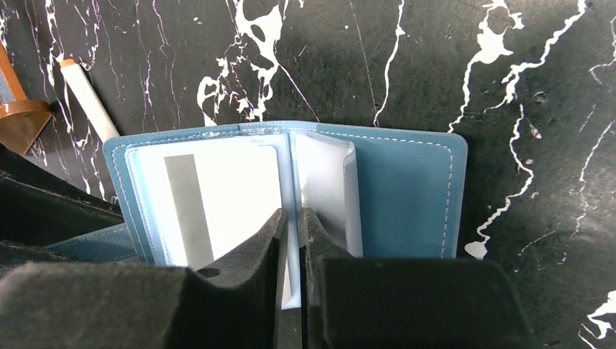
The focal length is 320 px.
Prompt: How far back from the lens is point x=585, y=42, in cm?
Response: Maybe 8.2 centimeters.

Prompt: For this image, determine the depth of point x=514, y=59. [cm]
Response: Roughly 9.2 centimeters.

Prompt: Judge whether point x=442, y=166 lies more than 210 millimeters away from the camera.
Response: Nope.

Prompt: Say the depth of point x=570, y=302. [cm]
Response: Roughly 10.2 centimeters.

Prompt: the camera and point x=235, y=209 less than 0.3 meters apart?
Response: Yep.

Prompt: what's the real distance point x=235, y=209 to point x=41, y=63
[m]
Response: It comes to 0.284 meters.

